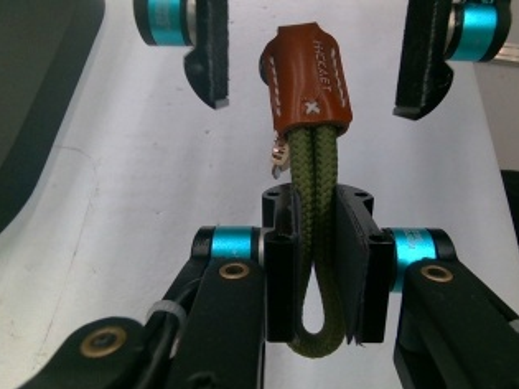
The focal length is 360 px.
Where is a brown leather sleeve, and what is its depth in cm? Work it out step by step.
Location: (300, 58)
Opposite edges: (269, 88), (342, 73)
Size in the image = √((342 - 269)² + (88 - 73)²) = 75 px
True size ≈ 1.9 cm
Distance = focal length × true size / size in the image = 360 × 1.9 / 75 = 9.1 cm
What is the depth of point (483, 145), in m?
0.25
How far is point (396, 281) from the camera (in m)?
0.07
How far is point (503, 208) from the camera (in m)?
0.23
